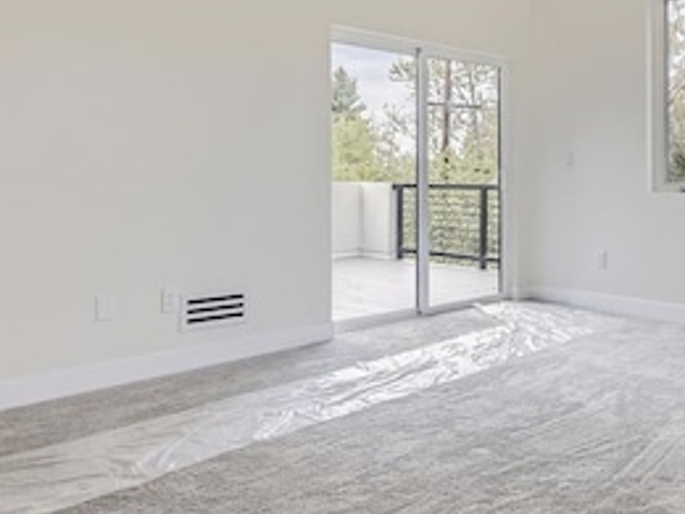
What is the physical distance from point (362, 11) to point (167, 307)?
2217 millimetres

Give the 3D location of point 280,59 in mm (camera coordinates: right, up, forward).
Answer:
(-348, 1176, 4670)

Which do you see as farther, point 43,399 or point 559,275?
point 559,275

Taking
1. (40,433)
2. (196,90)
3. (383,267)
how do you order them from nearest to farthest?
(40,433)
(196,90)
(383,267)

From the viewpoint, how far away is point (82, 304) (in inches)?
161

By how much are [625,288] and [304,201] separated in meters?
2.51

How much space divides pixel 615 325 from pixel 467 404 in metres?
2.03

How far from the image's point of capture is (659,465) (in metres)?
2.82

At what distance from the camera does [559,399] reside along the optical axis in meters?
3.69

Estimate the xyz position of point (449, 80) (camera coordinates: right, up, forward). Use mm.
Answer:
(814, 1338, 5786)

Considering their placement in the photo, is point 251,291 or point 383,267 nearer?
point 251,291

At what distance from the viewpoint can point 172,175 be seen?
431cm

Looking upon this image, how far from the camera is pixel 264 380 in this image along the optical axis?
417 cm

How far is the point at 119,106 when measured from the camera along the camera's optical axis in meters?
4.08

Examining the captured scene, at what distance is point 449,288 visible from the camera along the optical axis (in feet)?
19.7

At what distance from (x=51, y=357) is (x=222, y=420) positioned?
0.97 m

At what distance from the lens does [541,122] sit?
6.13 metres

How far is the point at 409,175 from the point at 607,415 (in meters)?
2.67

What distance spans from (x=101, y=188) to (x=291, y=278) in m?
1.26

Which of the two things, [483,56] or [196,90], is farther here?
[483,56]

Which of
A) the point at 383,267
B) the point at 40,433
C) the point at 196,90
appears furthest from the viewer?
the point at 383,267

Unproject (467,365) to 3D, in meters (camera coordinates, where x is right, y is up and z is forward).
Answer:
(0.71, -0.59, 4.38)

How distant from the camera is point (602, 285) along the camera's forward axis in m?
5.80
